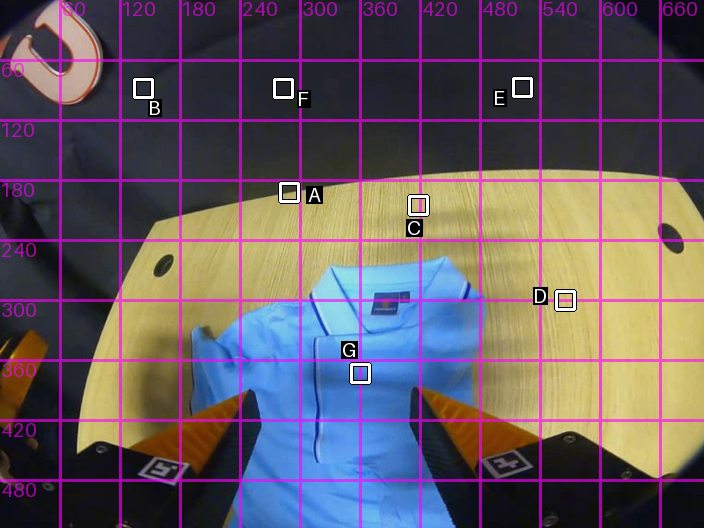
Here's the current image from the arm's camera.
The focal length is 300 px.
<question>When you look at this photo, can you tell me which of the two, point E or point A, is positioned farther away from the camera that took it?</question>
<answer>Point A</answer>
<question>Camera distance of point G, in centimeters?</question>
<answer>26.5 cm</answer>
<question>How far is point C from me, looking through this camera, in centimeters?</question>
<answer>39.7 cm</answer>
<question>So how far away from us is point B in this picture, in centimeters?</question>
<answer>23.0 cm</answer>
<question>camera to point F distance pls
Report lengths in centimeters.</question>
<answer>27.2 cm</answer>
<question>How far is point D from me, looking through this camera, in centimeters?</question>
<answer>25.3 cm</answer>
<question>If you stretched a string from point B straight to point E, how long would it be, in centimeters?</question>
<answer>44.4 cm</answer>
